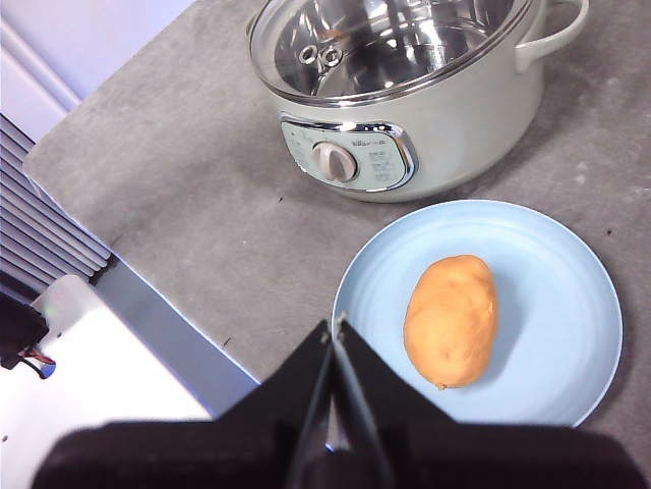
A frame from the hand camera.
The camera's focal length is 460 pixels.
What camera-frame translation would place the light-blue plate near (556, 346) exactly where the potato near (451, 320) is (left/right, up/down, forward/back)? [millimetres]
left: 79, then up: 22, then back: 23
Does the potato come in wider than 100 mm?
Nope
